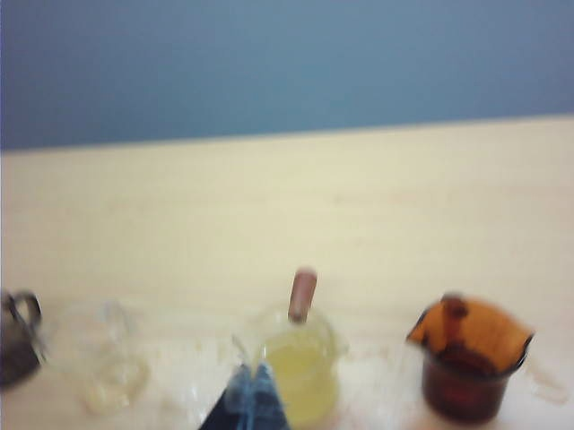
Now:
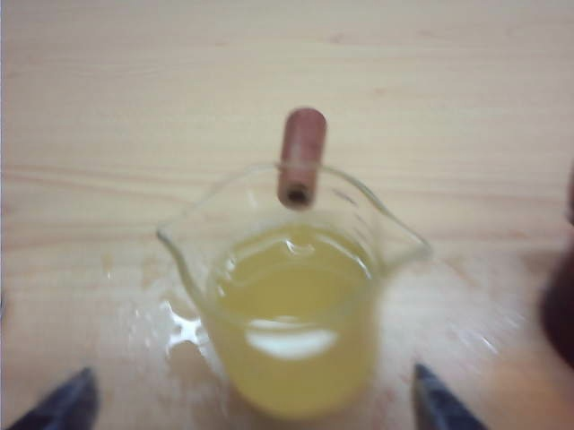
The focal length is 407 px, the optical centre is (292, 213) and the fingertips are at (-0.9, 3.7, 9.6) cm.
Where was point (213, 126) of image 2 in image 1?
[253, 264]
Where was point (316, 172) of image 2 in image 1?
[305, 308]
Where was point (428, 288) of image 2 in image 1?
[367, 365]
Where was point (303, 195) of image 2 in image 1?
[301, 318]
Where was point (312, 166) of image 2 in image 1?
[305, 306]
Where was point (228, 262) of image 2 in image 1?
[264, 350]
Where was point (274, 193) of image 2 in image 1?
[288, 313]
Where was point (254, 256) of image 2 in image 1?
[277, 348]
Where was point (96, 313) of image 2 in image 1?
[195, 376]
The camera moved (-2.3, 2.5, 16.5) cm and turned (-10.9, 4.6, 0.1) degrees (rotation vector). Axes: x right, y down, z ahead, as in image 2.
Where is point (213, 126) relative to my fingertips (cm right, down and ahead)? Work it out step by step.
Match in image 1: (253, 264)
Lens distortion: small
With the camera's turn undone = (253, 264) rotated by (10.9, -4.6, -0.1) degrees = (220, 186)
Shift in y = 186 - 126 = 60 px
Pixels from centre = 186 - 213 = -27 px
Depth = (focal length · move down - pixels from centre · move ahead) / shift = (407 · 2.5 - (-27) · 16.5) / 60 = (1017.5 - (-445.5)) / 60 = 1463 / 60 = 24.4 cm
Right of the camera = (x - centre x) · depth / focal length = (213 - 292) · 24.4 / 407 = -4.7 cm
Down from the camera = (y - centre y) · depth / focal length = (126 - 213) · 24.4 / 407 = -5.2 cm
From the fingertips = (right, down, depth) - fingertips = (-4.7, -5.2, 24.4) - (-0.9, 3.7, 9.6) = (-3.8, -8.9, 14.8) cm
Between the fingers? no
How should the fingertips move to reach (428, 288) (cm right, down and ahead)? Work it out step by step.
Match in image 1: (367, 365)
Lens distortion: small
With the camera's turn undone = (367, 365) rotated by (10.9, -4.6, -0.1) degrees = (331, 280)
Shift in x = 331 - 428 = -97 px
Pixels from centre = 331 - 292 = 39 px
Depth = (focal length · move right - pixels from centre · move ahead) / shift = (407 · (-2.3) - 39 · 16.5) / (-97) = (-936.1 - 643.5) / (-97) = -1579.6 / (-97) = 16.3 cm
Right of the camera = (x - centre x) · depth / focal length = (428 - 292) · 16.3 / 407 = 5.4 cm
Down from the camera = (y - centre y) · depth / focal length = (288 - 213) · 16.3 / 407 = 3.0 cm
From the fingertips = (right, down, depth) - fingertips = (5.4, 3.0, 16.3) - (-0.9, 3.7, 9.6) = (6.3, -0.7, 6.7) cm
Between the fingers? no
